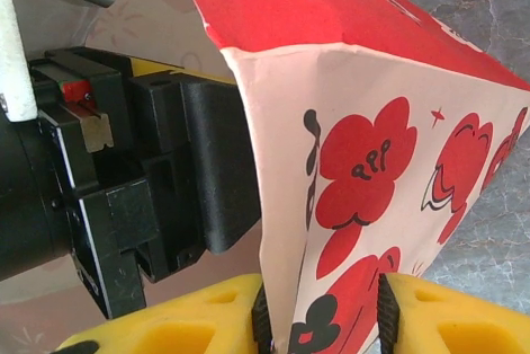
<question>How far would my fingertips travel in a straight line to get to the red-and-white paper gift bag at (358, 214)?</question>
<answer>Approximately 1 inch.</answer>
